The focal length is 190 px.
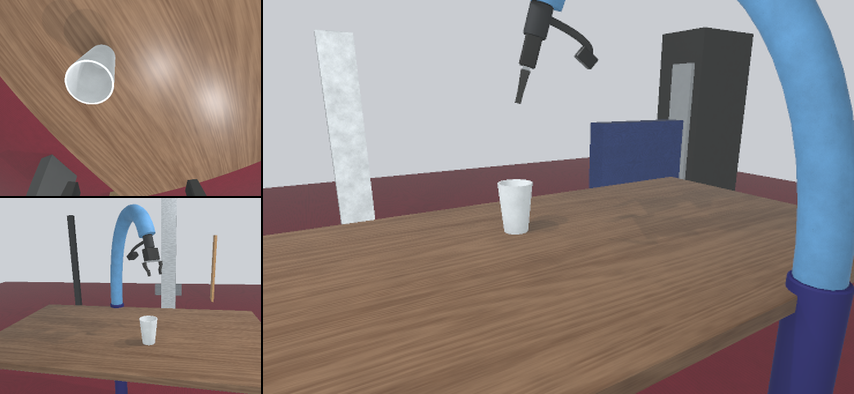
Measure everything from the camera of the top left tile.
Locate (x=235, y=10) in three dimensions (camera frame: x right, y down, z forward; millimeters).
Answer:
(197, -172, 300)

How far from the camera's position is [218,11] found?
0.31 meters

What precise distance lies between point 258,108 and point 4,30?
25.05 inches

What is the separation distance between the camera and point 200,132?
18.45 inches

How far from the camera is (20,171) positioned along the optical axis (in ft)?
6.19

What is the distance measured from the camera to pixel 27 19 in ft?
1.07

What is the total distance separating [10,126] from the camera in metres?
1.47

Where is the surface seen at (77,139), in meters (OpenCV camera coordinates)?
(-0.147, 0.114, 0.506)

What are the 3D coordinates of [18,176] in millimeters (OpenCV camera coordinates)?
(-1422, 942, 1951)

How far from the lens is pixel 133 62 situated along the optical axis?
377 millimetres

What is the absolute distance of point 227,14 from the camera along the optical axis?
30.6cm

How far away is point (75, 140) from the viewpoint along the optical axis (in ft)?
1.67

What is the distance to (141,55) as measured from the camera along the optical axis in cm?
36.8
